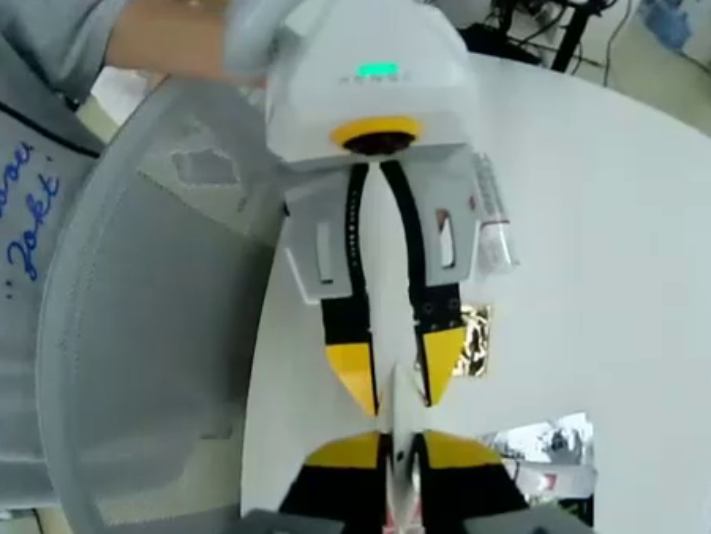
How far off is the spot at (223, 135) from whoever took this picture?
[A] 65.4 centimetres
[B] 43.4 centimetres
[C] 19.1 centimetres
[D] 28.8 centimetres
[D]

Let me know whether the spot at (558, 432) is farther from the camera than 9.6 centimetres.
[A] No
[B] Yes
[B]

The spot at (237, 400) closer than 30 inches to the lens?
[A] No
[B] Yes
[B]

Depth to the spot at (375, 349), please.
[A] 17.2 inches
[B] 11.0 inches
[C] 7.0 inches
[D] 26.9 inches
[B]

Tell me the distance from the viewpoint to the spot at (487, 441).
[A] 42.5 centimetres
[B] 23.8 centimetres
[B]

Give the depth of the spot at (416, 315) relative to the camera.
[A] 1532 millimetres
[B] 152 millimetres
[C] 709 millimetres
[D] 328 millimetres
[B]

